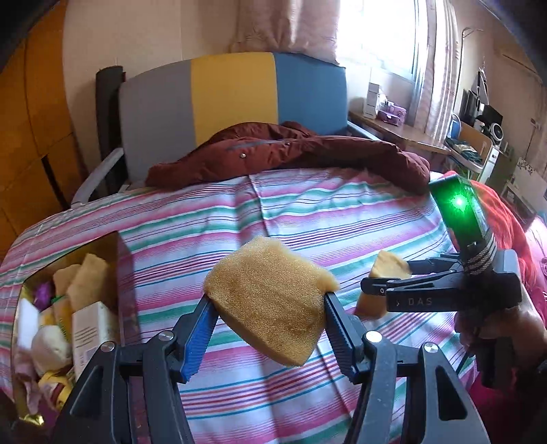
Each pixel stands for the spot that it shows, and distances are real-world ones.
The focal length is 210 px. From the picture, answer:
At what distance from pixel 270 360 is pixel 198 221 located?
24.2 centimetres

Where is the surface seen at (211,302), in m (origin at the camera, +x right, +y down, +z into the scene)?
(-0.029, 0.033, 0.101)

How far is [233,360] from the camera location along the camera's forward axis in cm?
18.8

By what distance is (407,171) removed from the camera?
0.409 m

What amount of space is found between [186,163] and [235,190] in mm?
115

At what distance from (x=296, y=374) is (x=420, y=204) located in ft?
1.523

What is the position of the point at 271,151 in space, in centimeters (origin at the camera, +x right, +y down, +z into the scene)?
(0.7, -19.3, 43.9)

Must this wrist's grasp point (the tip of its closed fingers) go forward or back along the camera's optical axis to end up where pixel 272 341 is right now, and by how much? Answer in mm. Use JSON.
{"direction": "back", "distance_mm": 36}

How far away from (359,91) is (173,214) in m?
1.400

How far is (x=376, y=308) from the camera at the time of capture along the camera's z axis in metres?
0.211

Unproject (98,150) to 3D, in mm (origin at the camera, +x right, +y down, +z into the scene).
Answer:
(-1090, -568, 927)

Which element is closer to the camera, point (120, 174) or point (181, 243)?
point (181, 243)

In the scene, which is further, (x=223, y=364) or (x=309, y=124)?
(x=309, y=124)

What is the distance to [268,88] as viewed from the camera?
2.498 ft

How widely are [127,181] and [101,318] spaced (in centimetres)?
98.1

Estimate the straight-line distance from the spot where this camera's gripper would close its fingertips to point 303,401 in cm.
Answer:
12.7

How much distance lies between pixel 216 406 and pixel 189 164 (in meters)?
0.394

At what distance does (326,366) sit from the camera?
7.03 inches

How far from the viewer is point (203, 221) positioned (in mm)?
336

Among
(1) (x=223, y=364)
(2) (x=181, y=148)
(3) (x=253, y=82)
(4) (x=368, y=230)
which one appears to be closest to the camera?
(1) (x=223, y=364)

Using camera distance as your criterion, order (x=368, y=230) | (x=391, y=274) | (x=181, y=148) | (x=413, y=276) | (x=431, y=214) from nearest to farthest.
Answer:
(x=391, y=274) → (x=413, y=276) → (x=368, y=230) → (x=431, y=214) → (x=181, y=148)

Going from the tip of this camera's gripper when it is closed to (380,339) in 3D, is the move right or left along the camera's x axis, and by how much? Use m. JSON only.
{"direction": "right", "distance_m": 0.045}

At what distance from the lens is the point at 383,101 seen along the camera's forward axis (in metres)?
1.024

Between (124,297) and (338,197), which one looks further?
(338,197)

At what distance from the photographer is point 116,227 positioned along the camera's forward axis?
0.334 meters

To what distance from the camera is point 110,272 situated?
0.719ft

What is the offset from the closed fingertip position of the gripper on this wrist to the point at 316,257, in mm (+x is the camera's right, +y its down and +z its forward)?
(66, -8, 157)
